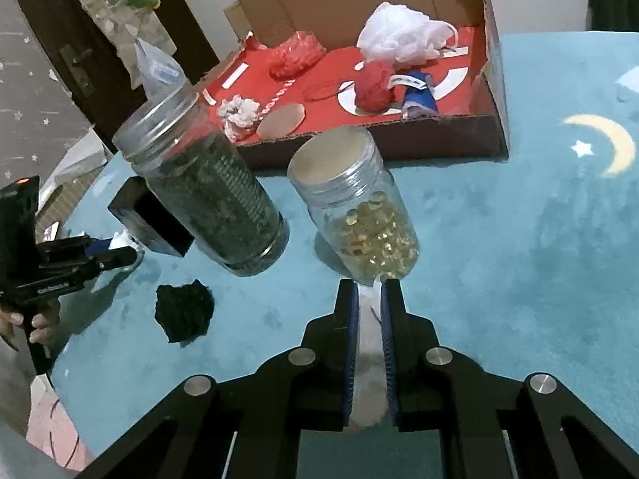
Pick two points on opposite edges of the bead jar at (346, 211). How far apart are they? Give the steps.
Actual size ≈ 4.1 cm
Endpoints: (317, 227), (397, 186)
Size in the image = √((397 − 317)² + (227 − 186)²) = 90 px
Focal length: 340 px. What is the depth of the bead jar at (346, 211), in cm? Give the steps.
Distance = focal length × actual size / size in the image = 340 × 4.1 / 90 = 15.5 cm
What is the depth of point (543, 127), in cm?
21.9
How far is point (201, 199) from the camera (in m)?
0.175
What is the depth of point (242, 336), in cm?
18.7
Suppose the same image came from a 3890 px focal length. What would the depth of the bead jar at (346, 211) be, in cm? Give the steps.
Distance = focal length × actual size / size in the image = 3890 × 4.1 / 90 = 177.2 cm
